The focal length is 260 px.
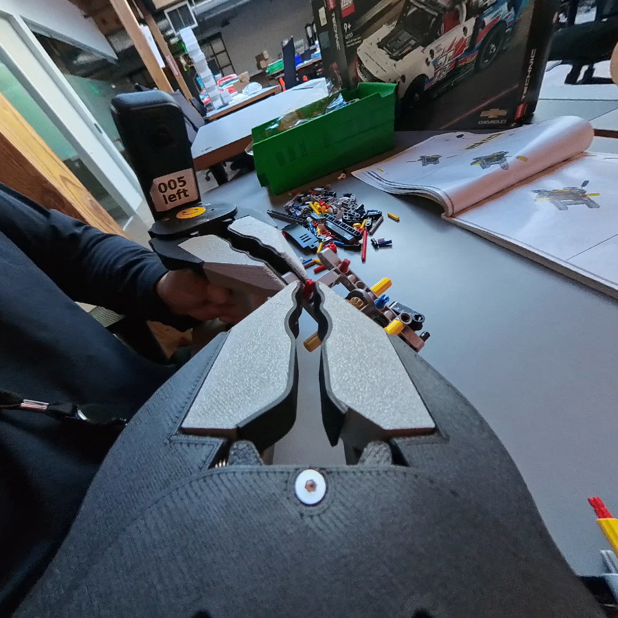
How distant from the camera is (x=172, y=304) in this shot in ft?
0.943

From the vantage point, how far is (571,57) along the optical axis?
160.6cm

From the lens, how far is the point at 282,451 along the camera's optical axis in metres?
0.186

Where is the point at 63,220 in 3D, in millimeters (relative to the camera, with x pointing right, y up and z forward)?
(-338, 121, 356)

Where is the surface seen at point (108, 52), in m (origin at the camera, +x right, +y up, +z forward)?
(-3.785, 4.851, 4.906)

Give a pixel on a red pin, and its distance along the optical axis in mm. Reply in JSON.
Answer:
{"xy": [308, 288], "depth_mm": 136}

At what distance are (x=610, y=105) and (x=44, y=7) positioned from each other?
6.865 m

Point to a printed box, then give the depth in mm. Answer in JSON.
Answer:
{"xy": [435, 60], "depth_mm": 464}

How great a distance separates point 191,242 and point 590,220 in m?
0.350

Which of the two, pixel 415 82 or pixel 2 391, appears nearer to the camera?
pixel 2 391

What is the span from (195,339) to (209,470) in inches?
11.18

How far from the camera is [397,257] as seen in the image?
0.295 m

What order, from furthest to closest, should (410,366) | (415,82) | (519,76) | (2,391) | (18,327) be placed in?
(415,82)
(519,76)
(18,327)
(2,391)
(410,366)

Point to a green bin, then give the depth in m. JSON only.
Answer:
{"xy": [321, 140], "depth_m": 0.494}

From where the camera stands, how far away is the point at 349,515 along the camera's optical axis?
0.046 m

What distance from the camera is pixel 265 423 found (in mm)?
67

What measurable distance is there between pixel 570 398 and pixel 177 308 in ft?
1.102

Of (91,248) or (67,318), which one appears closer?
(67,318)

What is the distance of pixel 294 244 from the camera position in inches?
15.20

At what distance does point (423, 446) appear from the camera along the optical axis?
0.200 ft
